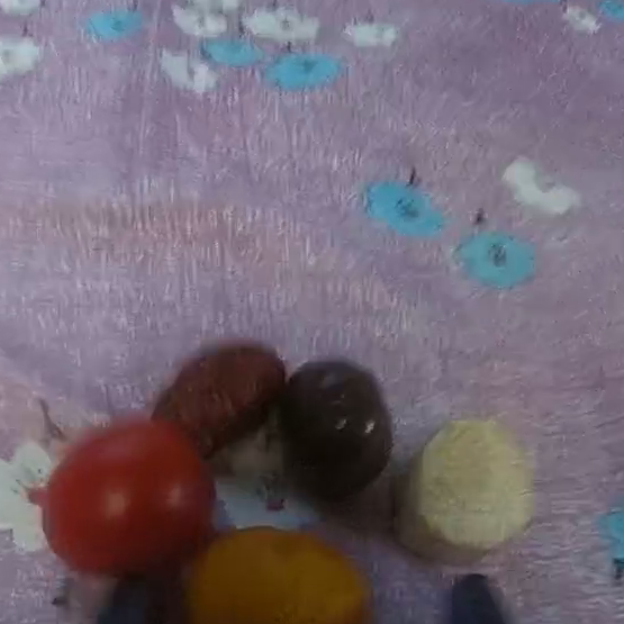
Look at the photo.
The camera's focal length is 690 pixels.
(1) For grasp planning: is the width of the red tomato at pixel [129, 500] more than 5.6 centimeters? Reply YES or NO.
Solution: NO
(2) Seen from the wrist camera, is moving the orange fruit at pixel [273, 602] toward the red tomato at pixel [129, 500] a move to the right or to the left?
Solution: left
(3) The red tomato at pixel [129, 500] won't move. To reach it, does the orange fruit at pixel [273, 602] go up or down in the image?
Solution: up
